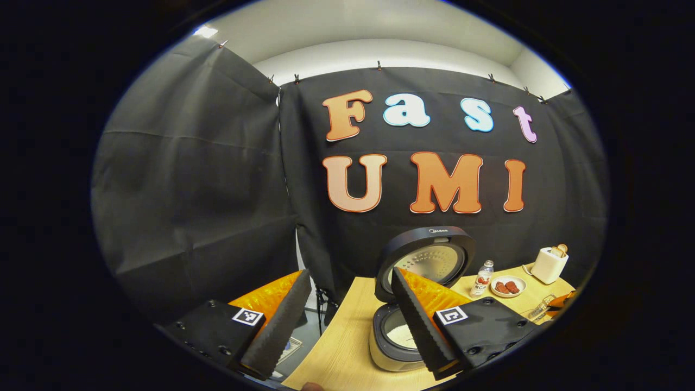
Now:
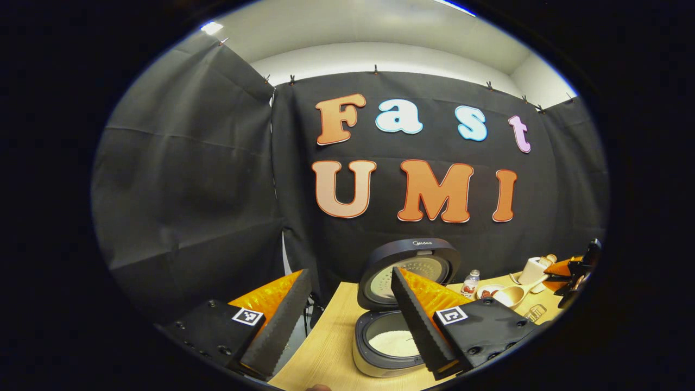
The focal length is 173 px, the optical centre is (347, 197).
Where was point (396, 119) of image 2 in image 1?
[403, 113]
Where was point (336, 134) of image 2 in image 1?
[345, 130]
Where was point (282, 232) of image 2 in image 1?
[295, 229]
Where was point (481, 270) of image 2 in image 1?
[495, 261]
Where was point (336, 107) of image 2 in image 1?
[343, 103]
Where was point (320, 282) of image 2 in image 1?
[334, 278]
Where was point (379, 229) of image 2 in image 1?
[392, 222]
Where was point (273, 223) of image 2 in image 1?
[286, 220]
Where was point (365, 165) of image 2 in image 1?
[376, 159]
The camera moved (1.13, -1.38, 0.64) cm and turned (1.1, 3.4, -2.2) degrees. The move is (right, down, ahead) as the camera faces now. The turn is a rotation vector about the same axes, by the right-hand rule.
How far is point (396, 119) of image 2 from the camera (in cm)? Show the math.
Same point in image 1: (403, 113)
Lens distortion: too large to triangulate
Depth by eye ≈ 77.6 cm
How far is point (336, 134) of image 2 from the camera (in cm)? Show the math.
Same point in image 1: (345, 130)
Lens distortion: too large to triangulate
Depth by eye ≈ 84.7 cm
